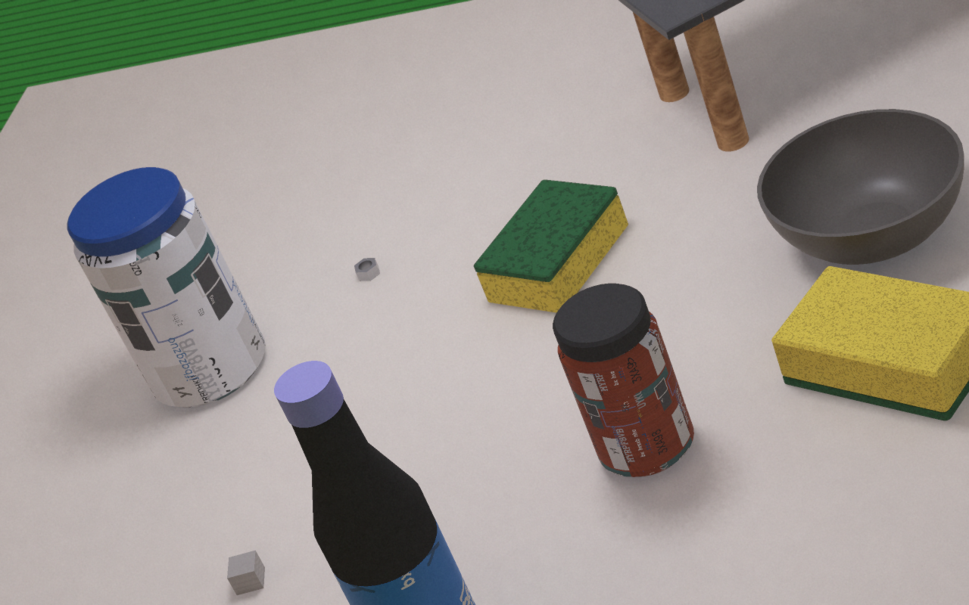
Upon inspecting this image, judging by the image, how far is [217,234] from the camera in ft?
5.091

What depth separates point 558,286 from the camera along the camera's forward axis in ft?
4.352

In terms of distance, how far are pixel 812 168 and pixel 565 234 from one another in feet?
0.557

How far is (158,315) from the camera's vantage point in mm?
1329

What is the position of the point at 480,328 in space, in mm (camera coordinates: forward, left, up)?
(1353, 3, -18)

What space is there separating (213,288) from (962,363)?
1.641 ft

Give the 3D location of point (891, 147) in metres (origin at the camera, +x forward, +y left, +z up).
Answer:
(1.319, -0.269, 0.102)

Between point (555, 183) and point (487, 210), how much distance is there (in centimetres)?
8.0

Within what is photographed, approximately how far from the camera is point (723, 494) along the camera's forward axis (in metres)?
1.158

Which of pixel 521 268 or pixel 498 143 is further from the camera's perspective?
pixel 498 143

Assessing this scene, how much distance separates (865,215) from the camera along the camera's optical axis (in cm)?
130.9

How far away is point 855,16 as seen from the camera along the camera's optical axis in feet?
4.936

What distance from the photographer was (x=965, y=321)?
3.772 feet

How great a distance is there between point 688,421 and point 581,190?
249 mm

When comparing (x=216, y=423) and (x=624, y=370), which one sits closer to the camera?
(x=624, y=370)

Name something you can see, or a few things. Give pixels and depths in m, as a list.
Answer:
- bottle [366,504]: 0.999 m
- nut [366,269]: 1.435 m

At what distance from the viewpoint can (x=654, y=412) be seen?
1156mm

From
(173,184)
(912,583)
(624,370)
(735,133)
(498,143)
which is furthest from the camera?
(498,143)
